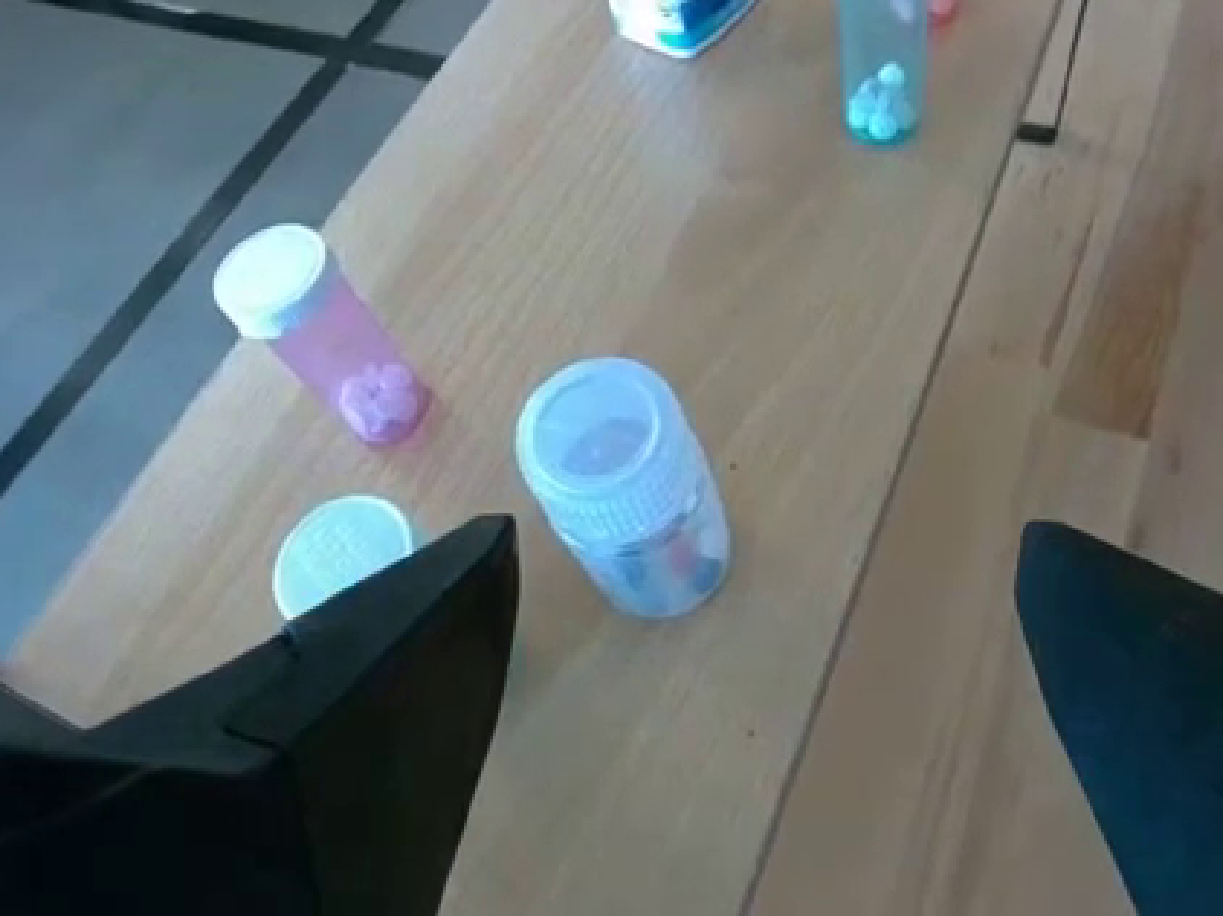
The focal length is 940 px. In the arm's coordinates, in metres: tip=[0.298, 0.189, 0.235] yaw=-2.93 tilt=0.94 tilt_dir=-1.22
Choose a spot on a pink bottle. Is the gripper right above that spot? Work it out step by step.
Pink bottle: pixel (285, 297)
Spot straight below the gripper: (871, 861)
Offset right in the image ≈ -0.108 m
Offset up in the image ≈ 0.084 m
Image right, in the arm's axes = (cos(yaw), sin(yaw)) = (cos(-2.93), sin(-2.93)) = (-0.978, -0.210)
Image up, in the arm's axes = (-sin(yaw), cos(yaw)) = (0.210, -0.978)
Move = offset right × image right + offset up × image up = -0.108 × (-0.978, -0.210) + 0.084 × (0.210, -0.978) = (0.123, -0.059) m
New position = tip + move = (0.298, 0.189) + (0.123, -0.059) = (0.421, 0.130) m
Distance to move = √(0.123² + (-0.059)²) = 0.136 m
Lined up (within 0.02 m)? 0.136 ≥ 0.02, so no
